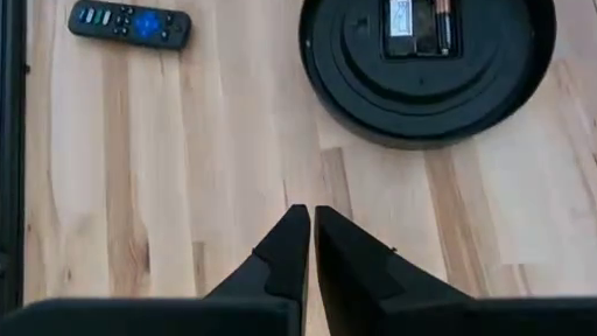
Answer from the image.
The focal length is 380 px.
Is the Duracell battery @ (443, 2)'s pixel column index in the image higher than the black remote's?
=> yes
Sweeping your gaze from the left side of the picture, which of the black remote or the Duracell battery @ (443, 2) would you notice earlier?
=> the black remote
